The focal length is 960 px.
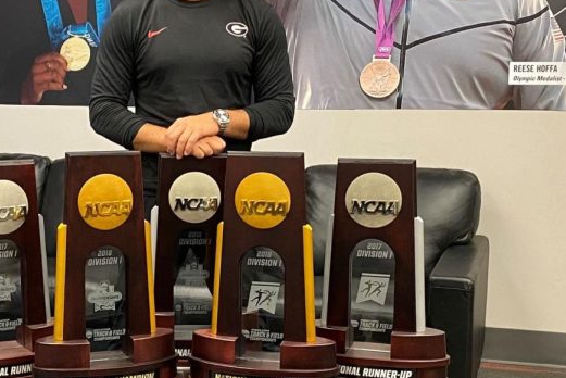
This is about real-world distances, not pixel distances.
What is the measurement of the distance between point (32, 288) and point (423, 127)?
258cm

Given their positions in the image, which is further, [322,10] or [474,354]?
[322,10]

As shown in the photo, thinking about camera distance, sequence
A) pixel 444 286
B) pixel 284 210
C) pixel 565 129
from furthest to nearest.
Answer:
pixel 565 129
pixel 444 286
pixel 284 210

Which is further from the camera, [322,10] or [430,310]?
[322,10]

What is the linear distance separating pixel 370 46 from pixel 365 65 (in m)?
0.09

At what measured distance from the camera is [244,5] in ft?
8.07

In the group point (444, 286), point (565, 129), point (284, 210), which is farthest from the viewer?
point (565, 129)

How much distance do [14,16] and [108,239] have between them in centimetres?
301

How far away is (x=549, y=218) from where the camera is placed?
4.16 metres

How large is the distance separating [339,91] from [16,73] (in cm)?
157

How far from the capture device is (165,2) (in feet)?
7.97

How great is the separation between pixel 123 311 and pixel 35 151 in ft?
9.39

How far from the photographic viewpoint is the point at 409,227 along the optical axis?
1916mm

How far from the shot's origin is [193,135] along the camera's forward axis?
1.97m

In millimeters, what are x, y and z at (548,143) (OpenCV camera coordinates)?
(1105, -188, 4122)

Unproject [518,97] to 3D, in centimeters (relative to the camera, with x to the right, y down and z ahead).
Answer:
(98, -38, 411)

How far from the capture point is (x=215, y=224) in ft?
6.52

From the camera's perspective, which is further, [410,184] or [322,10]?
[322,10]

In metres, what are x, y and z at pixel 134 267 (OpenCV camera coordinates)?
(-0.29, 0.15, 1.85)

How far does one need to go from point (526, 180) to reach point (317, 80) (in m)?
0.99

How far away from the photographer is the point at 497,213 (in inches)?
165

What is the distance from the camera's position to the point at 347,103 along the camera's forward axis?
13.9 ft

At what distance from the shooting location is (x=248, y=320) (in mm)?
1891
